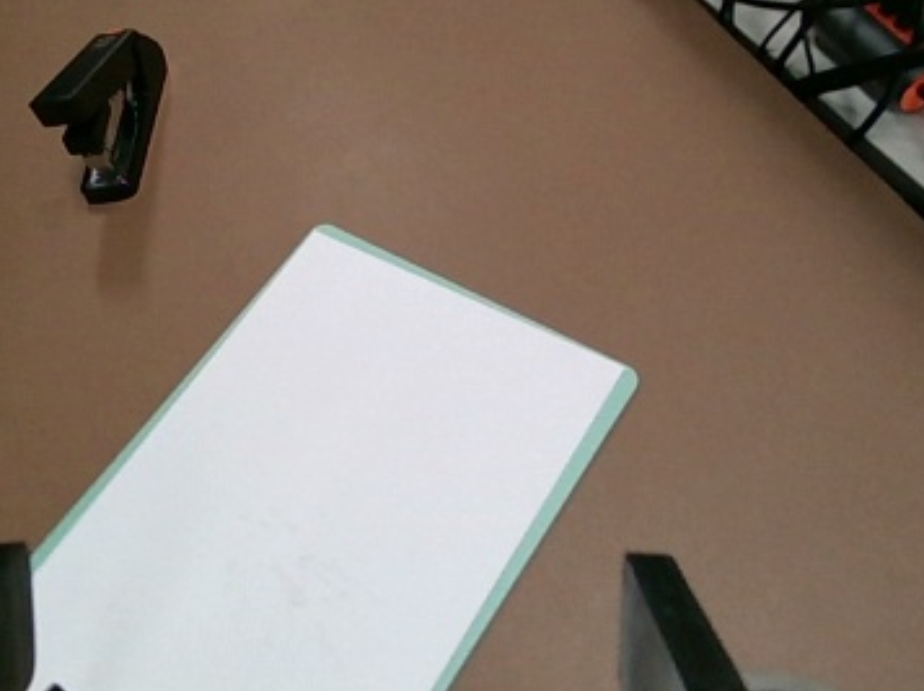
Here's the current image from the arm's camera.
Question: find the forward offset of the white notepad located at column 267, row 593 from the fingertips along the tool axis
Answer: Around 0.301 metres forward.

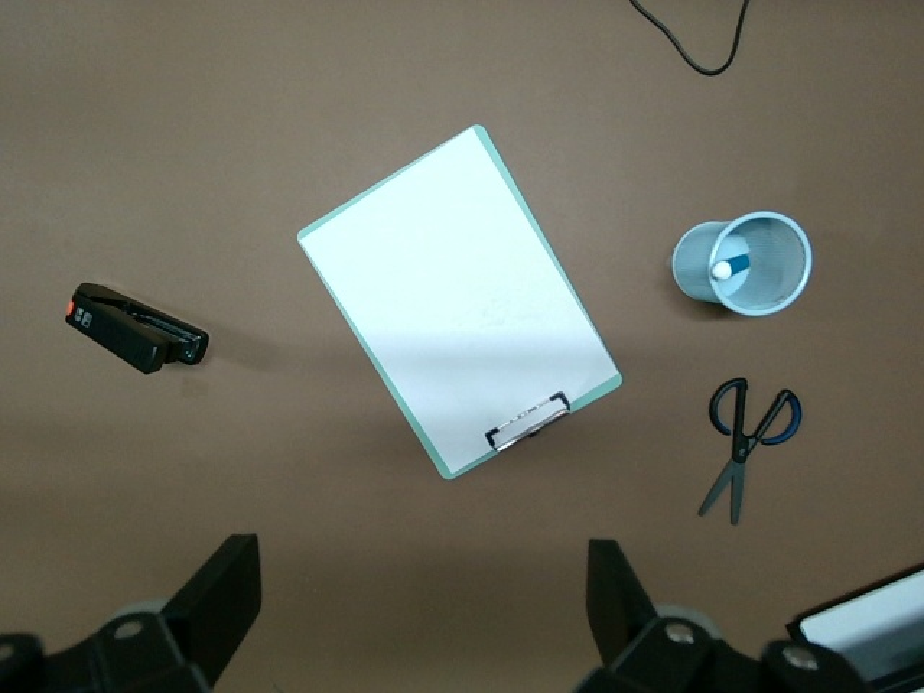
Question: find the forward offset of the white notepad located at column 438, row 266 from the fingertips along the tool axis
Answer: Around 0.429 metres forward.

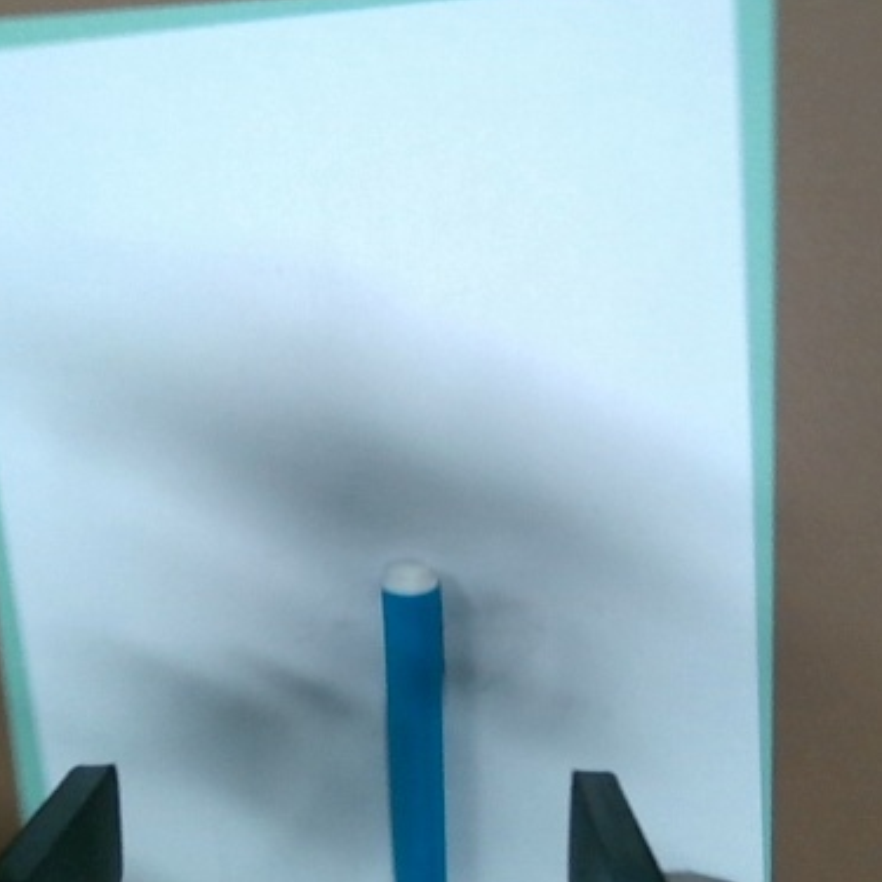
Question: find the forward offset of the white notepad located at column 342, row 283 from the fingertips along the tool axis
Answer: Around 0.093 metres forward.

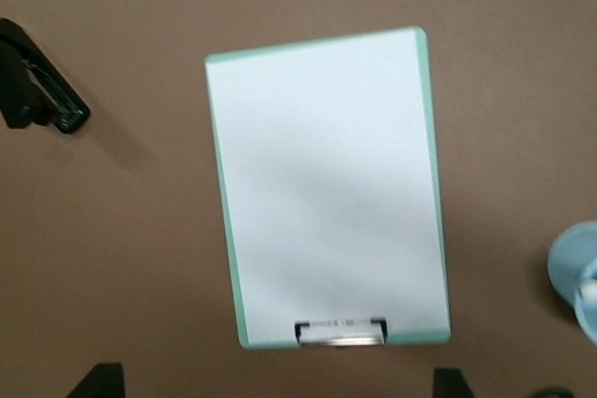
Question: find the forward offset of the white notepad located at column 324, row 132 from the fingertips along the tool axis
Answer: Around 0.370 metres forward.

